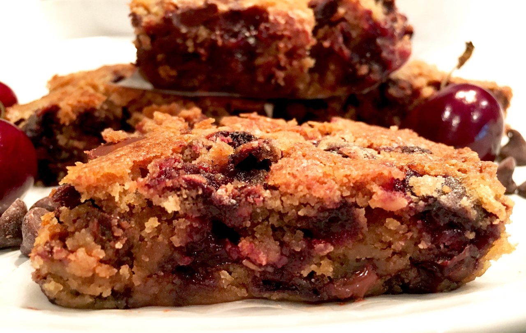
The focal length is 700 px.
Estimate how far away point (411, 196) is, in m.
0.120
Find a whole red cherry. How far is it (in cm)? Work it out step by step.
Pixel: (460, 119)
Edge pixels: (410, 113), (503, 127)
Size in the image = √((503 − 410)² + (127 − 113)²) = 94 px
True size ≈ 2.5 cm
Distance from the camera = focal length × true size ÷ size in the image = 700 × 2.5 ÷ 94 = 18.6 cm
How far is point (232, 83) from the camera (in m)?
0.184
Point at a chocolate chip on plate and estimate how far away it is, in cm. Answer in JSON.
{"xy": [31, 228], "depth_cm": 13.9}
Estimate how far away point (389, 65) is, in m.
0.191
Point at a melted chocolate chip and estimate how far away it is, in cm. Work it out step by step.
Pixel: (110, 148)
Edge pixels: (88, 156), (143, 136)
Size in the image = √((143 − 88)² + (156 − 136)²) = 59 px
True size ≈ 1.1 cm
Distance from the camera = focal length × true size ÷ size in the image = 700 × 1.1 ÷ 59 = 13.1 cm
